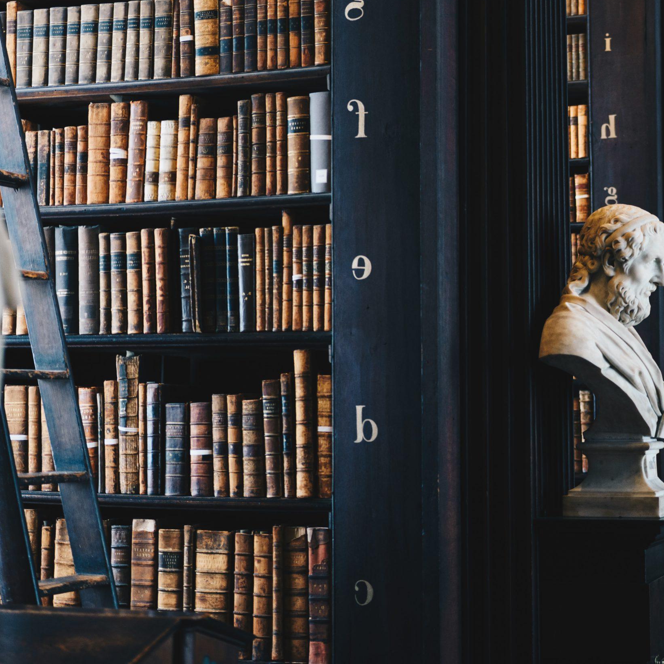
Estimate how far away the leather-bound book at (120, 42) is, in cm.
325.8
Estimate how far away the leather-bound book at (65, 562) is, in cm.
309.4
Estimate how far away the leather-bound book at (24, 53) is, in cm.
332.8
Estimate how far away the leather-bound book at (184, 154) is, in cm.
316.2
